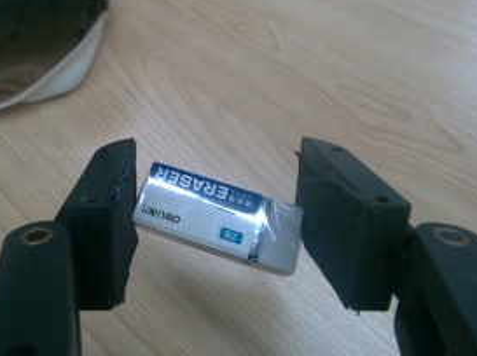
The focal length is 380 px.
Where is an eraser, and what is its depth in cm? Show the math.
Location: (217, 215)
Opposite edges: (139, 193), (299, 244)
Span in pixels = √((299 − 139)² + (244 − 193)²) = 168 px
Real span ≈ 3.6 cm
Depth = focal length × real span / span in pixels = 380 × 3.6 / 168 = 8.1 cm
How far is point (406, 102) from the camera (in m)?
0.18
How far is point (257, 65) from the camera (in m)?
0.20
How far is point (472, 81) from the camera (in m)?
0.19
